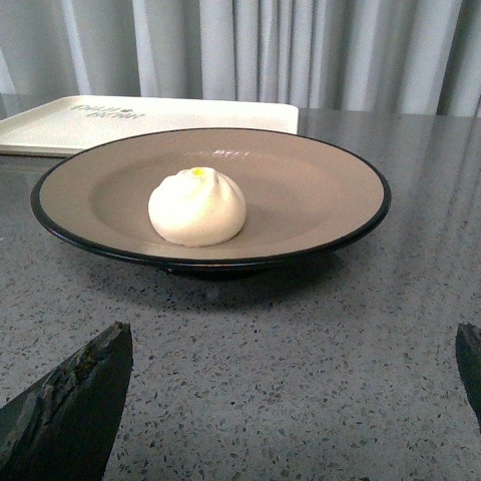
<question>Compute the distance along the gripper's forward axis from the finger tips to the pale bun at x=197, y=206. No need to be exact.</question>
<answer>12 centimetres.</answer>
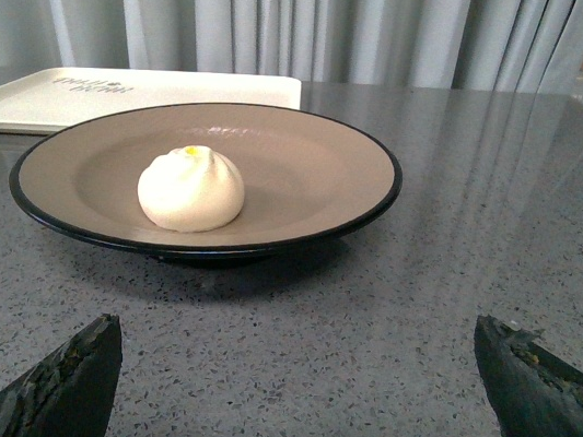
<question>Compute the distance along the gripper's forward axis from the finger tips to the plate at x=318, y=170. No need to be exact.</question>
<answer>20 centimetres.</answer>
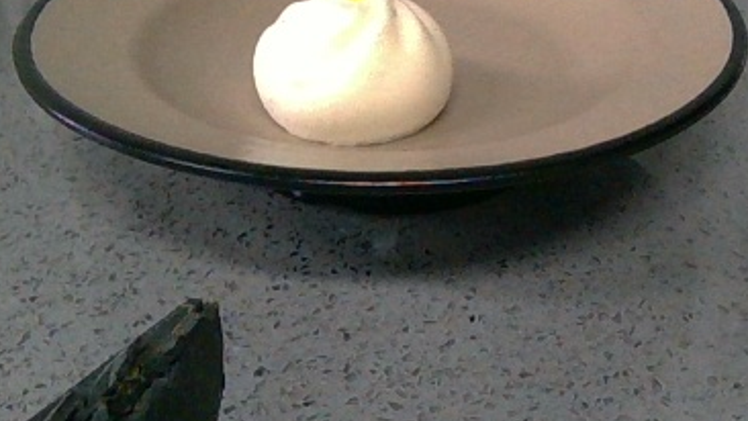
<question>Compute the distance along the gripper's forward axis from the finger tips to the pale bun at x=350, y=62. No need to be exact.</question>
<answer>12 centimetres.</answer>
